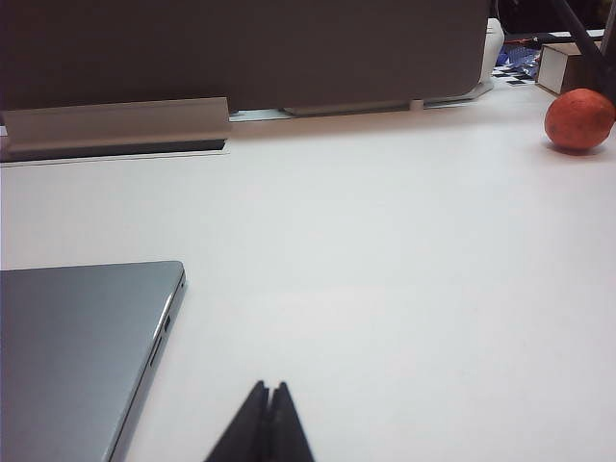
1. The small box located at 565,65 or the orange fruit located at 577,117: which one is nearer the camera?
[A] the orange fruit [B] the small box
[A]
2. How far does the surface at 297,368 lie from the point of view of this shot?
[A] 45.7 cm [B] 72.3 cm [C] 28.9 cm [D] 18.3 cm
[C]
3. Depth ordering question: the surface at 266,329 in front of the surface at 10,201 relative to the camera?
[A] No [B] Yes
[B]
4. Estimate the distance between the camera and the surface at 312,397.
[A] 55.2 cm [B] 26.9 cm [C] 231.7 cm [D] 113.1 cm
[B]
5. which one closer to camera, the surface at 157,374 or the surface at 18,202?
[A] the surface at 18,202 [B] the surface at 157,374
[B]
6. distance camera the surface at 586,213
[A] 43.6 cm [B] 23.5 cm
[A]
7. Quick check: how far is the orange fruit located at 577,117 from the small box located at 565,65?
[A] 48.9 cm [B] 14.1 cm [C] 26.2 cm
[C]
